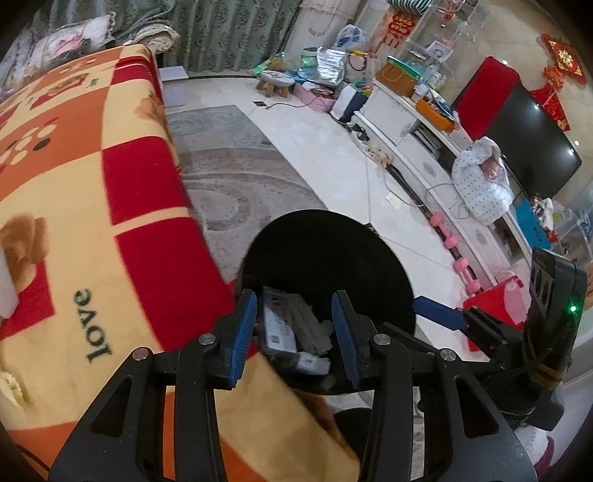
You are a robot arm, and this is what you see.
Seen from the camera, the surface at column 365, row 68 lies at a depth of 53.7 inches.
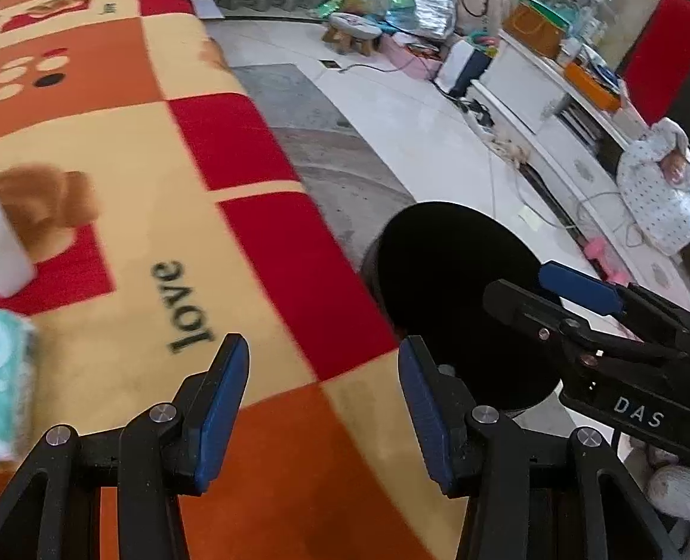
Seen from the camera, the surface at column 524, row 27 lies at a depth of 45.2 inches.
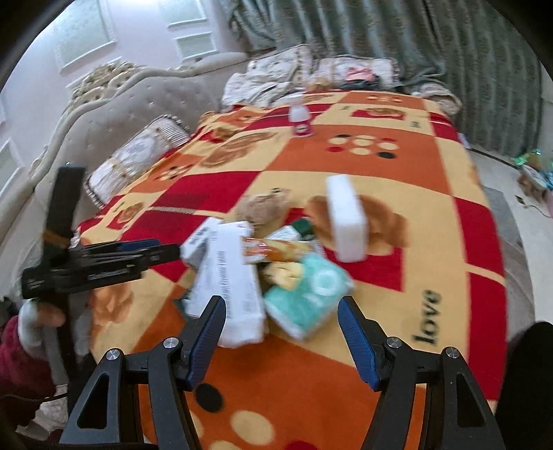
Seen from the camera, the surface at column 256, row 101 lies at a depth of 51.0 inches.
